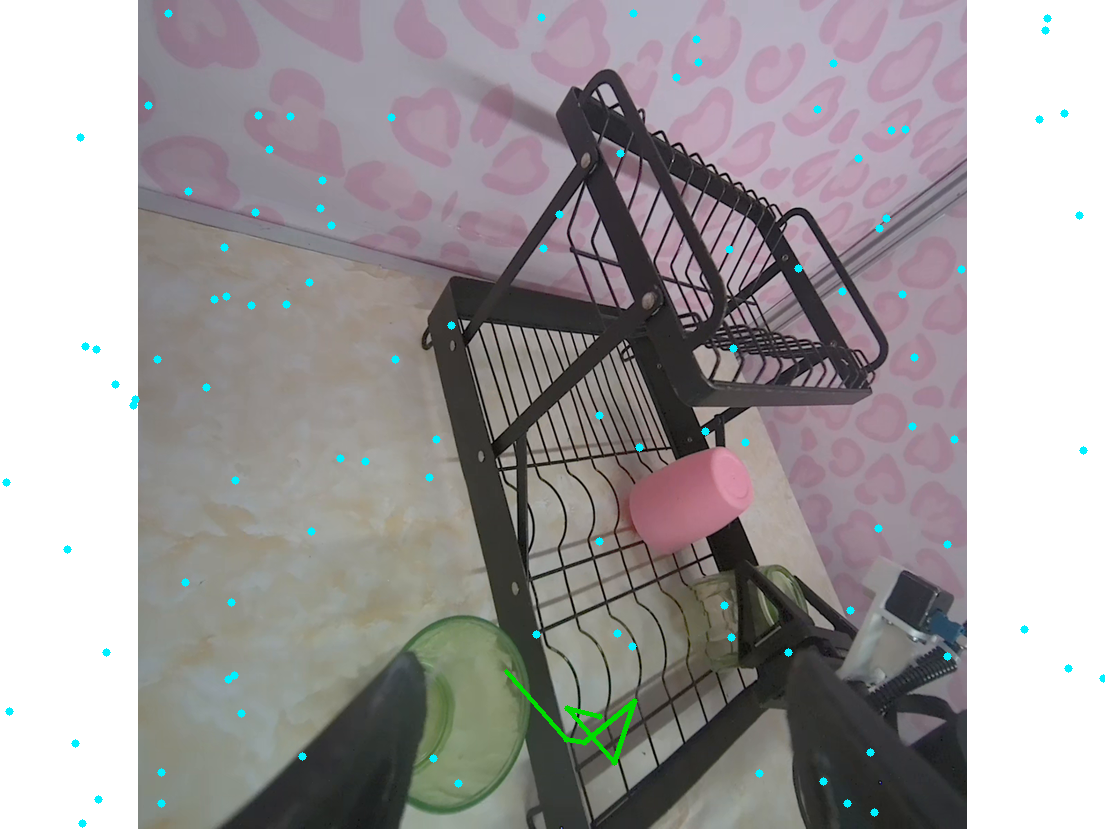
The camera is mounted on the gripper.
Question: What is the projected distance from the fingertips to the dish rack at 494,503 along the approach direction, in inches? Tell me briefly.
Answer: That'd be 8.7 inches.

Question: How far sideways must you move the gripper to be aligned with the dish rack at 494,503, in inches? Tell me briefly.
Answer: It comes to 3.0 inches to the left.

